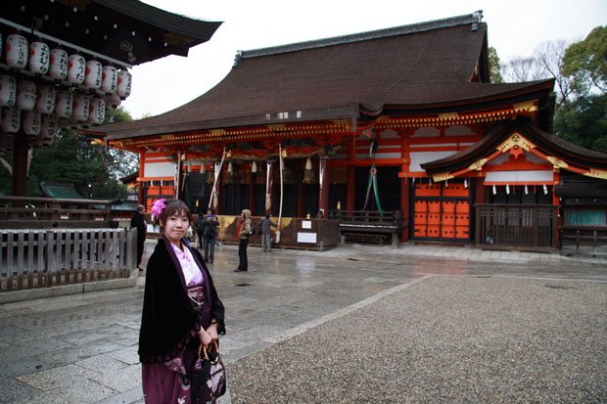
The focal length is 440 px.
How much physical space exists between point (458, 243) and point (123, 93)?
38.8ft

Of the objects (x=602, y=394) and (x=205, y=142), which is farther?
(x=205, y=142)

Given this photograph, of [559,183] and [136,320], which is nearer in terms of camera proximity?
[136,320]

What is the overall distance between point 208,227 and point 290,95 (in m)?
9.37

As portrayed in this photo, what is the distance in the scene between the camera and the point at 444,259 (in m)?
12.9

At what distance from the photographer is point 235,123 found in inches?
603

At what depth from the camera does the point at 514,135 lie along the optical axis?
1404cm

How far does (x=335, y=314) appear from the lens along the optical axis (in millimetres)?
5727

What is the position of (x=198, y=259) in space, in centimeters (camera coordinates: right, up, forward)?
(-66, -36, 272)

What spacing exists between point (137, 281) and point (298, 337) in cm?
440

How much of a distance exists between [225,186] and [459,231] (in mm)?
10789

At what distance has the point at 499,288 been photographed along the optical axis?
7934mm

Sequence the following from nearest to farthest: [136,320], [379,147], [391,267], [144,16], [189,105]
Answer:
[136,320], [144,16], [391,267], [379,147], [189,105]

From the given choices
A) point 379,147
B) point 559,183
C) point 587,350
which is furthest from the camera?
point 379,147

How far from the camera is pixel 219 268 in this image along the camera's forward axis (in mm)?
10430

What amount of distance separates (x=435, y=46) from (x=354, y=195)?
817 cm

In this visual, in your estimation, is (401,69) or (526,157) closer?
(526,157)

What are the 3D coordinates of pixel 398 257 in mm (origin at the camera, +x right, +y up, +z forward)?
(2899, -1695, 13250)

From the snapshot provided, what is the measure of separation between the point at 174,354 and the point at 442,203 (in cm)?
1468

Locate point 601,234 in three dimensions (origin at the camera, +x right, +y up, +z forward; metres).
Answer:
(9.48, -1.03, 13.87)

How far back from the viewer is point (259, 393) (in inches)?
128

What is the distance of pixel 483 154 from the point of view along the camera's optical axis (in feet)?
47.3

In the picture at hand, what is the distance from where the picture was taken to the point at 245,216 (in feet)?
34.0
